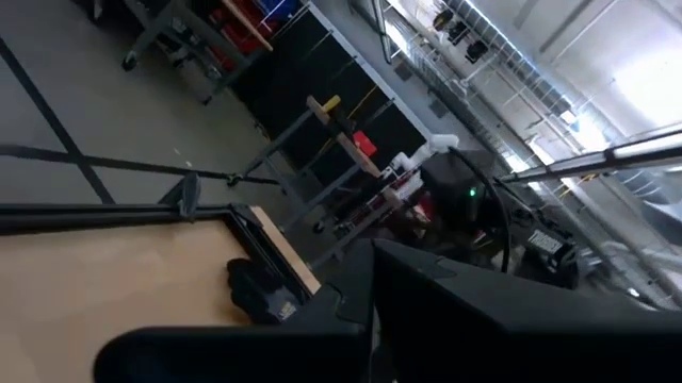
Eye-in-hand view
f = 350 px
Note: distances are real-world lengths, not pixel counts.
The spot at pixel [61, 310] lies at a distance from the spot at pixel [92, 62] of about 2.78 m.
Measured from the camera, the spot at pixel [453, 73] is 4.52 m away.
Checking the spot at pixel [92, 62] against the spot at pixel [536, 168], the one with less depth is the spot at pixel [92, 62].
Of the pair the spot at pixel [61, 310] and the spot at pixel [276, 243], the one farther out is the spot at pixel [276, 243].
